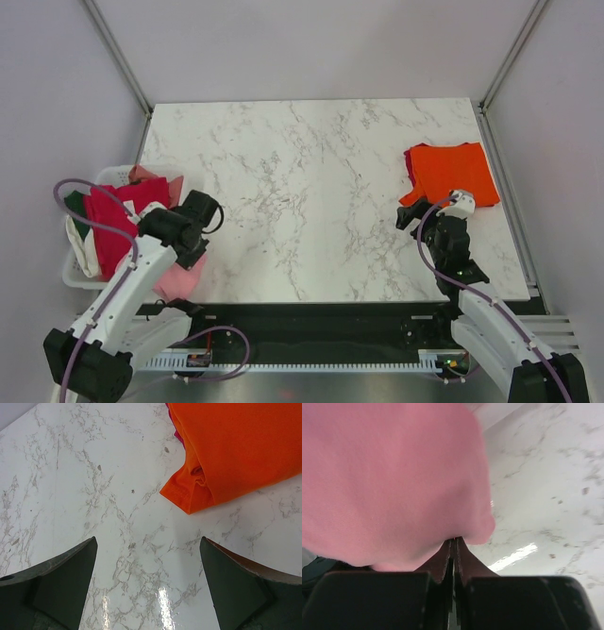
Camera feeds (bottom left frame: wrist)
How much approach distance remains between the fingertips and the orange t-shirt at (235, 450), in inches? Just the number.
3.1
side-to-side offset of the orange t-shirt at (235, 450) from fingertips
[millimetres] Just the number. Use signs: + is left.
-83
